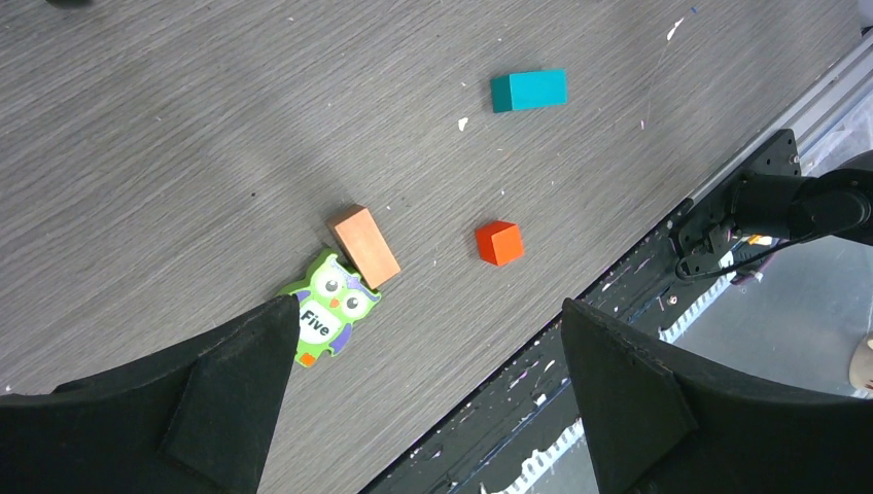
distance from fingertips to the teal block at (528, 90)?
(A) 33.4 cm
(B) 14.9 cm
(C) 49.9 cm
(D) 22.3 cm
(D)
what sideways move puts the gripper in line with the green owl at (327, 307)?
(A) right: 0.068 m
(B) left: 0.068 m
(B)
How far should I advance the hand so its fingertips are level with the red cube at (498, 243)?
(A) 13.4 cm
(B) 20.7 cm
(A)
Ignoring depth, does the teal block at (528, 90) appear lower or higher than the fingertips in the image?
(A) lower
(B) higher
(B)
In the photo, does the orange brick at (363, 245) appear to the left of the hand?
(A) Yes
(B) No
(A)
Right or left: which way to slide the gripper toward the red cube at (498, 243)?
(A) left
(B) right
(B)
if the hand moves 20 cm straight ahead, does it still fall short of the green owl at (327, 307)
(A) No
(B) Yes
(A)
